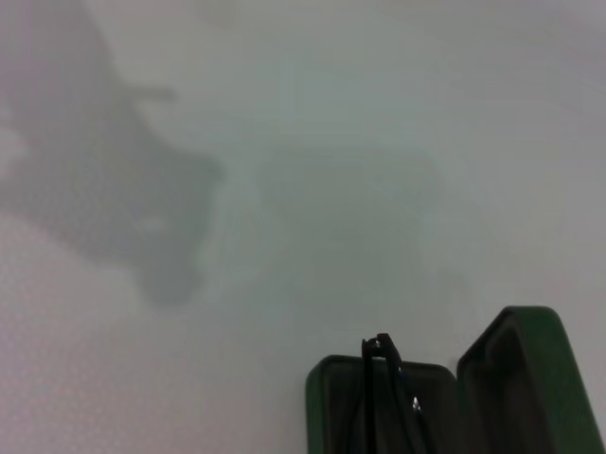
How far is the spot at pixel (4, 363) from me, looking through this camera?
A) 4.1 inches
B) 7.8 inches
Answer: B
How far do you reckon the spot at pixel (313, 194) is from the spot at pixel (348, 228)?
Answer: 0.9 inches
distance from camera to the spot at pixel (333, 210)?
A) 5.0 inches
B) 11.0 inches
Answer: B
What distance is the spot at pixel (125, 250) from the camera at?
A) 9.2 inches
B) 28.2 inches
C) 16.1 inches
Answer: A
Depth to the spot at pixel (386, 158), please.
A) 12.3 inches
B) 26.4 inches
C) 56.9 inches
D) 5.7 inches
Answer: A
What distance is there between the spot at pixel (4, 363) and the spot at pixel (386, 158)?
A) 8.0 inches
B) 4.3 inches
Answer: A
